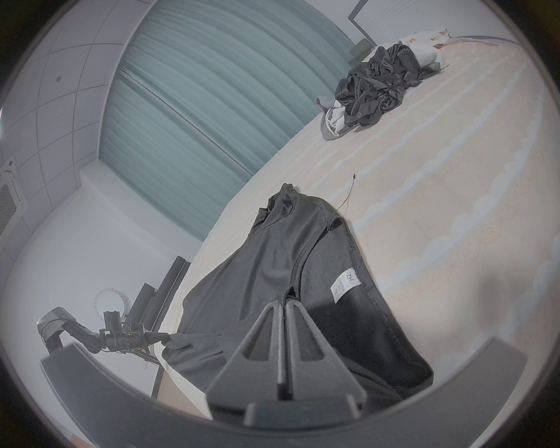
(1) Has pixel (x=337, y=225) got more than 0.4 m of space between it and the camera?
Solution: no
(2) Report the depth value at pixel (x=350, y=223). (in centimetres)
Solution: Approximately 17 cm.
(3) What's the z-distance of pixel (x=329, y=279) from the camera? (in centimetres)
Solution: 14 cm from the camera.
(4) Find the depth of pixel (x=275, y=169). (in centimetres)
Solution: I'd say 75 cm.
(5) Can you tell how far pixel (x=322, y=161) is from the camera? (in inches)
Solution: Pixel (x=322, y=161) sits about 14 in away.
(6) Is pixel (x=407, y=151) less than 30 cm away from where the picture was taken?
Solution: yes
